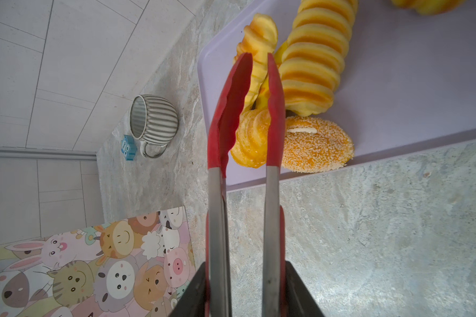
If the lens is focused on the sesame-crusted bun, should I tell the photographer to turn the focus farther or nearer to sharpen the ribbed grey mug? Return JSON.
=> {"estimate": "farther"}
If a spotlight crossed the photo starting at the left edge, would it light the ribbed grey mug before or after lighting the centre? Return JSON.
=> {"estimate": "before"}
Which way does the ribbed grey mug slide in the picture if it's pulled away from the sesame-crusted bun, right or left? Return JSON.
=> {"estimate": "left"}
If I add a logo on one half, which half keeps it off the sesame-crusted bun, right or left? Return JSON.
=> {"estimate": "left"}
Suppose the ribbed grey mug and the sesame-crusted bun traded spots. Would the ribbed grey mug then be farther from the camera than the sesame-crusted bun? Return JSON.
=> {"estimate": "no"}
